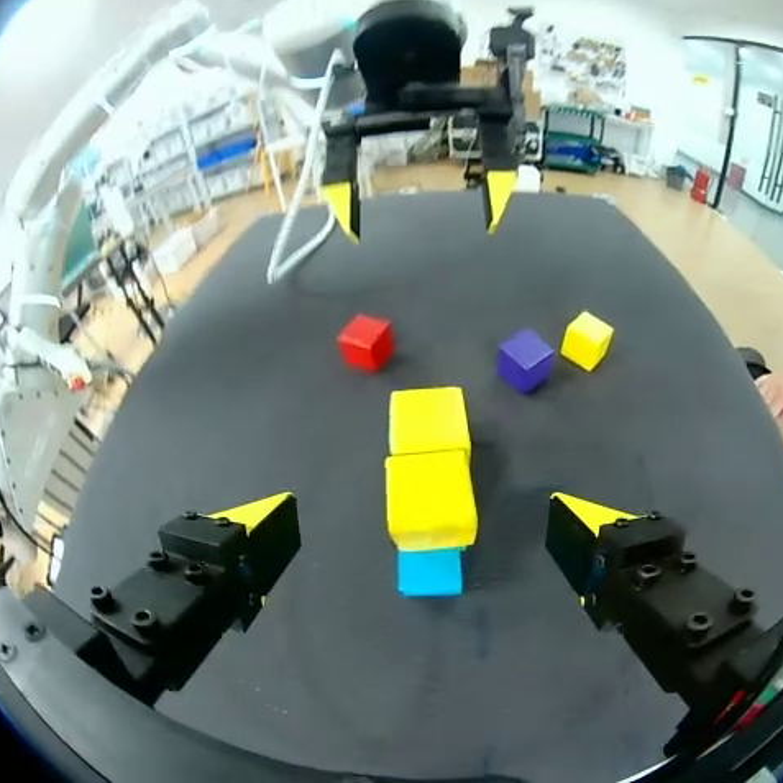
- farther from camera (the blue cube near [430, 573] vs the purple cube near [526, 355]): the purple cube
- viewer distance to the red cube near [365, 340]: 26.0 cm
- the red cube near [365, 340]_width: 4.3 cm
